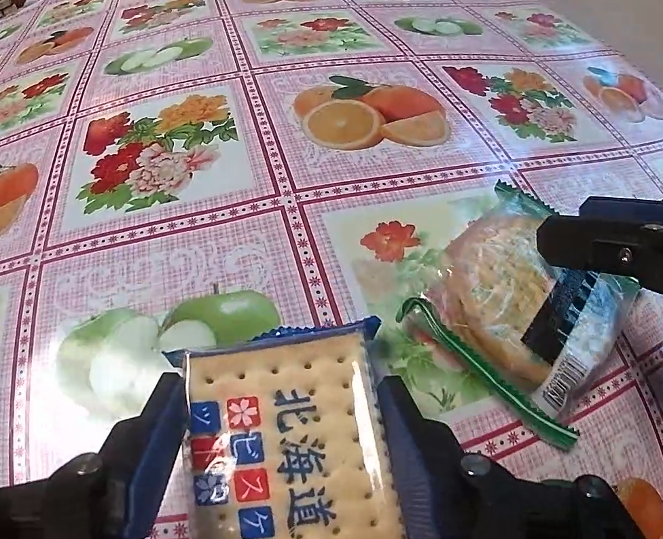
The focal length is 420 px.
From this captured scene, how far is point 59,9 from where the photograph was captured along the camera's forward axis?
38.8cm

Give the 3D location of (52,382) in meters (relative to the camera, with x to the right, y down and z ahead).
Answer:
(-0.107, 0.044, 0.132)

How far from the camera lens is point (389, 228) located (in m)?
0.184

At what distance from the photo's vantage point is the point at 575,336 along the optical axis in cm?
12.8

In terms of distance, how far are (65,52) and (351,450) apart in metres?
0.413

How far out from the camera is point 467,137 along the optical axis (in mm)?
228

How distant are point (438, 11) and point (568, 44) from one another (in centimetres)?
13.6

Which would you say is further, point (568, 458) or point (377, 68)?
point (377, 68)

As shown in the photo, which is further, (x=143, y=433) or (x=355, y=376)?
(x=355, y=376)

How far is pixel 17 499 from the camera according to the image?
55 mm

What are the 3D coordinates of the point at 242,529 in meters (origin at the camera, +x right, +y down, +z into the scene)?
(-0.022, 0.069, 0.095)

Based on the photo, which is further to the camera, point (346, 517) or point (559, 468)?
point (559, 468)

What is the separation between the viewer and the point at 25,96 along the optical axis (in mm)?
257

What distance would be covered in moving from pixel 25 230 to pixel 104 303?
7.7 centimetres

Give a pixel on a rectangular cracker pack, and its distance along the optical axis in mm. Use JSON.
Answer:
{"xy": [301, 501], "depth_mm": 99}

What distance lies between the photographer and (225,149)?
211 millimetres

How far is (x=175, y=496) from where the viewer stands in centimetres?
11.3

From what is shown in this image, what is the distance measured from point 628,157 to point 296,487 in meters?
0.289
